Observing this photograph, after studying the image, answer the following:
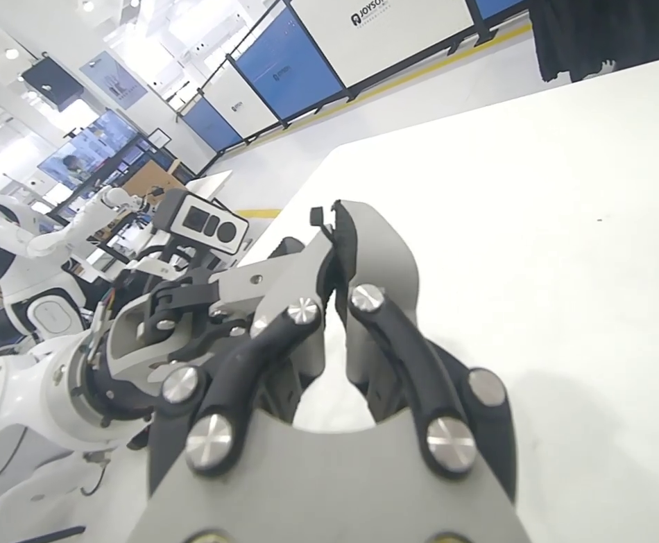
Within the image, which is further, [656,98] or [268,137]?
[268,137]

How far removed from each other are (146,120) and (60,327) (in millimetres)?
4067

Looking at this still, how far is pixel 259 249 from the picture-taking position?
64.4cm

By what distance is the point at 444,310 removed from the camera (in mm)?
295

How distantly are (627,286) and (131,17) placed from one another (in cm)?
611.0

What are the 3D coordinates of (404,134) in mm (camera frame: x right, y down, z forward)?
(143, -255, 545)

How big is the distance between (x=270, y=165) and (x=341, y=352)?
9.869 feet

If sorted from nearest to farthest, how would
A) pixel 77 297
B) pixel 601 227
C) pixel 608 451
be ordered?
pixel 608 451
pixel 601 227
pixel 77 297

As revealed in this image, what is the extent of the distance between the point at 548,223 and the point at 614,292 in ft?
0.269

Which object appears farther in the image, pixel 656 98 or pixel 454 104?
pixel 454 104

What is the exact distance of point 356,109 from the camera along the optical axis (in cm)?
255.1

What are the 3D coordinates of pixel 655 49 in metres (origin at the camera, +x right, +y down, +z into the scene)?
(0.941, -0.638, 0.778)

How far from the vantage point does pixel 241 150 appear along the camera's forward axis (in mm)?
4254

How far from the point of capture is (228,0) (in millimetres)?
4029

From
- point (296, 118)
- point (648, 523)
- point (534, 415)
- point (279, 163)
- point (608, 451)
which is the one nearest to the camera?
point (648, 523)

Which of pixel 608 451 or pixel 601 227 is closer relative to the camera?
pixel 608 451

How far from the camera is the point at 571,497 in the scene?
18.2 cm

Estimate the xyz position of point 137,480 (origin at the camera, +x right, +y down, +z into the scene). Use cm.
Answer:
(-92.1, 99.4, 168.4)

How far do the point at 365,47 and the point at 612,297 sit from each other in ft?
9.368

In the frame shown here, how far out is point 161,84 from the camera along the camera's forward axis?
4446 mm

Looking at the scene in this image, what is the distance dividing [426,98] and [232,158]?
3.110m

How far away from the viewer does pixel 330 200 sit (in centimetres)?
57.1

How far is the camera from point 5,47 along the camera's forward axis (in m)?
3.616
